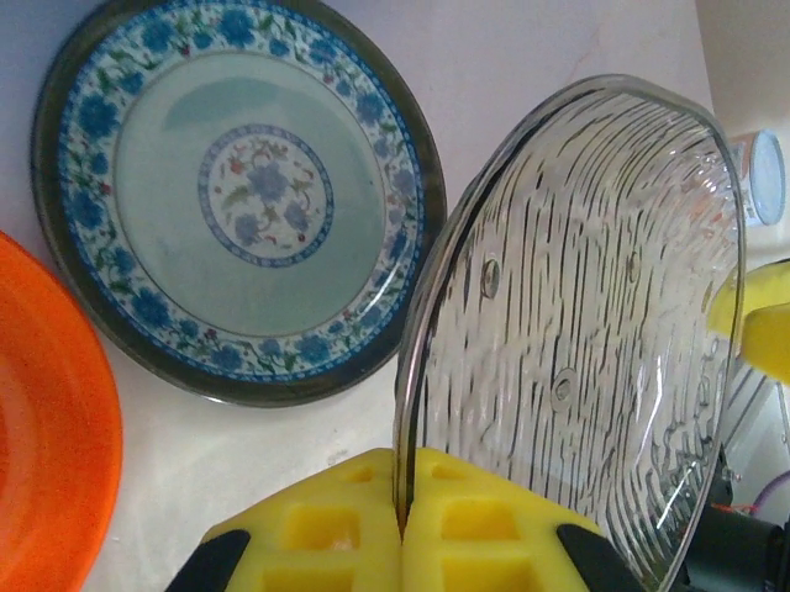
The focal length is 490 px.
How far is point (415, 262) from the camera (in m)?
0.216
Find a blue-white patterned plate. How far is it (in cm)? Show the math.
Location: (241, 197)
Edges: (37, 202), (443, 202)
Span in pixels = 443 - 37 = 406 px
True span: about 15.0 cm
Distance = focal length * true span / span in pixels = 490 * 15.0 / 406 = 18.1 cm
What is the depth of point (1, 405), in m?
0.130
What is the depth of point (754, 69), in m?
0.480
